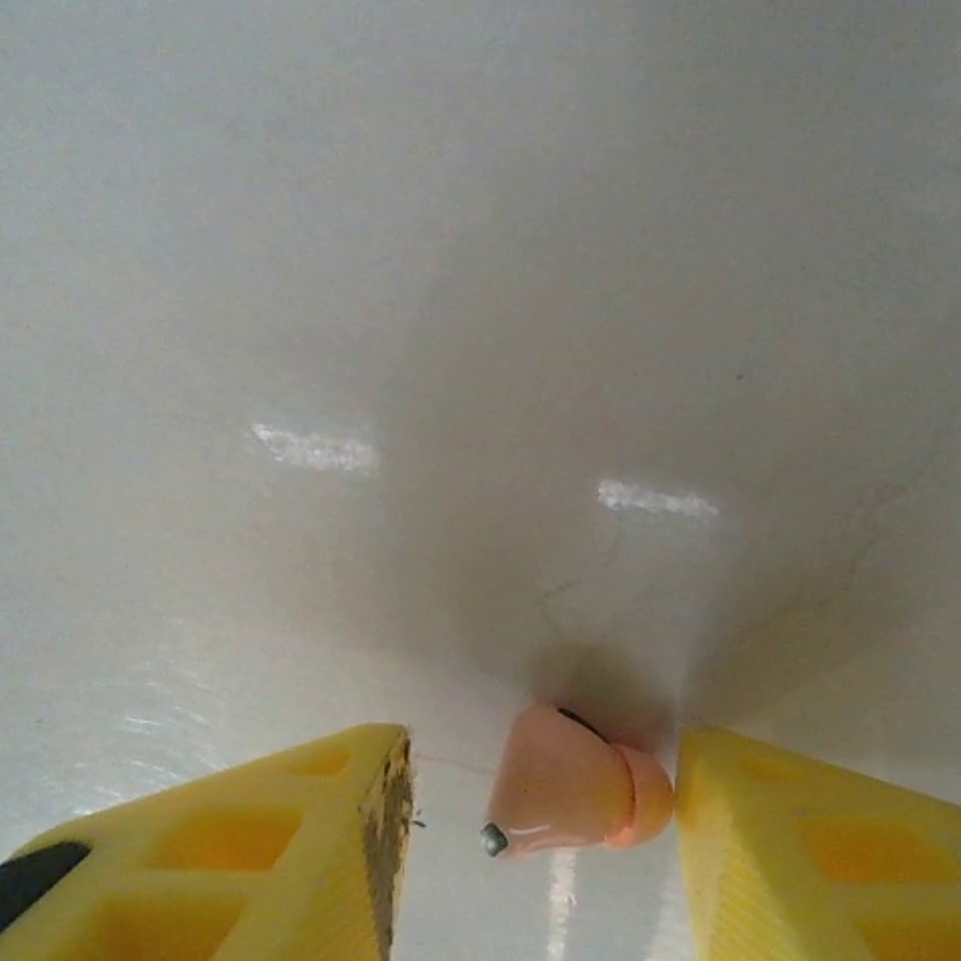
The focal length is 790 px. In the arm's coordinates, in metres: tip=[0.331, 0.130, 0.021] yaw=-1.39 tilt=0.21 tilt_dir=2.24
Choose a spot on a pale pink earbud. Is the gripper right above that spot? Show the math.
Pale pink earbud: at (567, 785)
Spot straight below the gripper: (544, 761)
Error right in the picture ≈ 0.003 m
Error up in the picture ≈ 0.001 m
Picture right, in the arm's axes = (cos(yaw), sin(yaw)) = (cos(-1.39), sin(-1.39)) = (0.180, -0.984)
Picture up, in the arm's axes = (-sin(yaw), cos(yaw)) = (0.984, 0.180)
Move = error right × picture right + error up × picture up = 0.003 × (0.180, -0.984) + 0.001 × (0.984, 0.180) = (0.002, -0.003) m
New position = tip + move = (0.331, 0.130) + (0.002, -0.003) = (0.333, 0.127) m
Length of the move = √(0.002² + (-0.003)²) = 0.004 m
Lined up (within 0.02 m)? 0.004 < 0.02, so yes
